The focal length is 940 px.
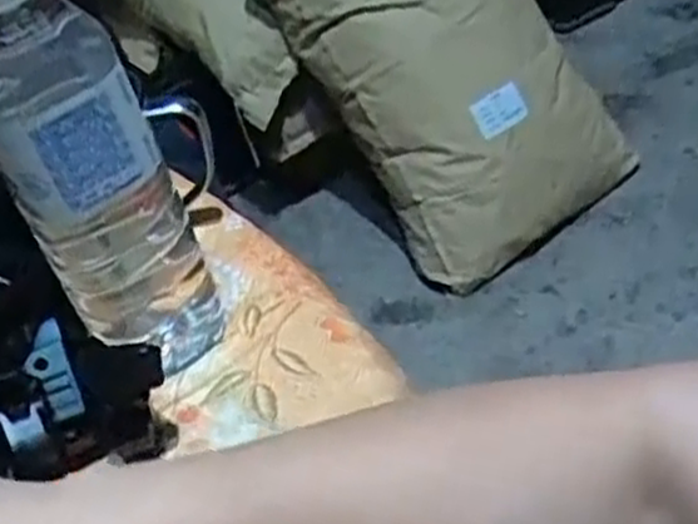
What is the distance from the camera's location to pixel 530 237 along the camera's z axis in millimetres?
1608

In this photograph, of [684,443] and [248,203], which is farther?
[248,203]

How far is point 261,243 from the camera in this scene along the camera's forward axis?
52.1 centimetres

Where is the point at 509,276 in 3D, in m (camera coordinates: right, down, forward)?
(0.280, 0.025, 1.639)

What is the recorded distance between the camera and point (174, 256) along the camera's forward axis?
48.0 cm

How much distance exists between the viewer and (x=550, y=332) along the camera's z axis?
1564 mm

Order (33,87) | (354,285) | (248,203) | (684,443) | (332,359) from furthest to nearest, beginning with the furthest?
(248,203)
(354,285)
(332,359)
(33,87)
(684,443)

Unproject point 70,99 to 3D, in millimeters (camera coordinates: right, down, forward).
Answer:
(-107, -63, 369)

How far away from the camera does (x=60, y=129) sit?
0.372 meters

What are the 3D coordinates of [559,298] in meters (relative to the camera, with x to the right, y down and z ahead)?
(0.368, 0.065, 1.639)

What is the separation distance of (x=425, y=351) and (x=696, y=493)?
1.220 metres

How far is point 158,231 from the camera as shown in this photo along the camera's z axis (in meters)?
0.480

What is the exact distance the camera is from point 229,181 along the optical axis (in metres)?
1.873

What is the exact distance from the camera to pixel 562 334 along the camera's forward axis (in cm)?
152.0

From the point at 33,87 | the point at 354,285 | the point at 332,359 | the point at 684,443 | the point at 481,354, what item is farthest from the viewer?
the point at 354,285

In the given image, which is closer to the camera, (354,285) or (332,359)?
(332,359)

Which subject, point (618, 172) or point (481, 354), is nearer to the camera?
point (481, 354)

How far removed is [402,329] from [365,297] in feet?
0.342

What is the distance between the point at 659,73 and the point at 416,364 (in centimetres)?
96.8

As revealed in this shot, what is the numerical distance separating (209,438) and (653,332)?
1.190 meters

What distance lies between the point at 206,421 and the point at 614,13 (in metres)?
1.979

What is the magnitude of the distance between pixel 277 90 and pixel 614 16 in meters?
0.941

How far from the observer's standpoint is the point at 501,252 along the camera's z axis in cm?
156.9
